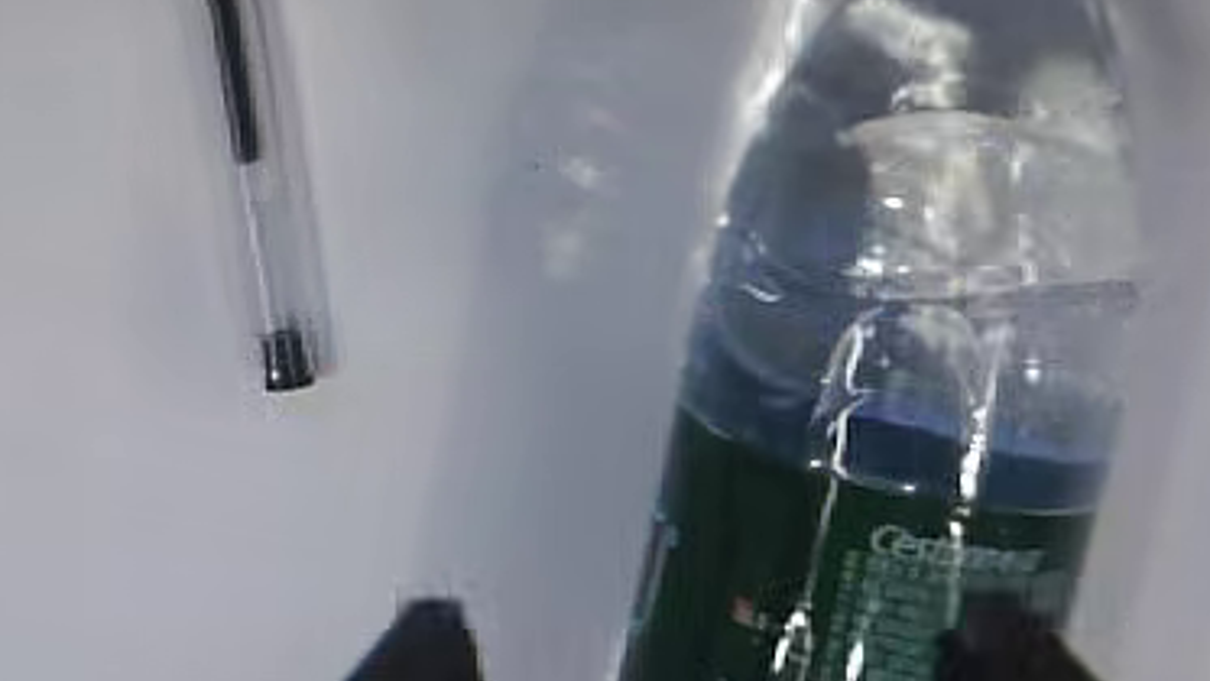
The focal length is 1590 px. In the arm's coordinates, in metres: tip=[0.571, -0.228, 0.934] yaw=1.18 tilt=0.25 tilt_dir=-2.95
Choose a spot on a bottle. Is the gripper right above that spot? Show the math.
Bottle: pixel (896, 394)
Spot straight below the gripper: (774, 371)
Error right in the picture ≈ 0.016 m
Error up in the picture ≈ -0.001 m
Picture right, in the arm's axes = (cos(yaw), sin(yaw)) = (cos(1.18), sin(1.18)) = (0.381, 0.925)
Picture up, in the arm's axes = (-sin(yaw), cos(yaw)) = (-0.925, 0.381)
Move = error right * picture right + error up * picture up = 0.016 * (0.381, 0.925) + (-0.001) * (-0.925, 0.381) = (0.007, 0.014) m
Target = tip + move = (0.571, -0.228) + (0.007, 0.014) = (0.578, -0.214) m
Length of the move = sqrt(0.007^2 + 0.014^2) = 0.016 m
Lined up (within 0.02 m)? 0.016 < 0.02, so yes
